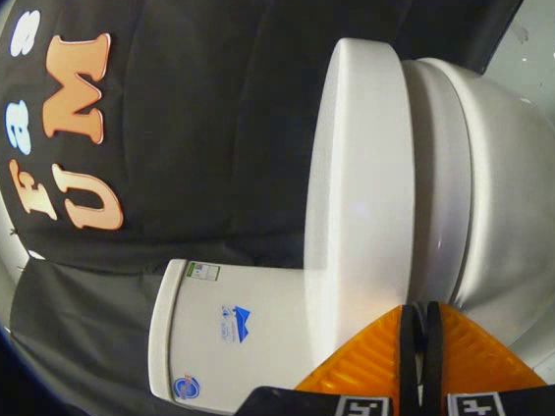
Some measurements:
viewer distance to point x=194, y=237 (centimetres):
141
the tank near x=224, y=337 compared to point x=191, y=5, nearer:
tank near x=224, y=337
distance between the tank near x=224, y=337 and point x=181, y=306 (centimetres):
11
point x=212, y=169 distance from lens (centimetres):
113
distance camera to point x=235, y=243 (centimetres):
143
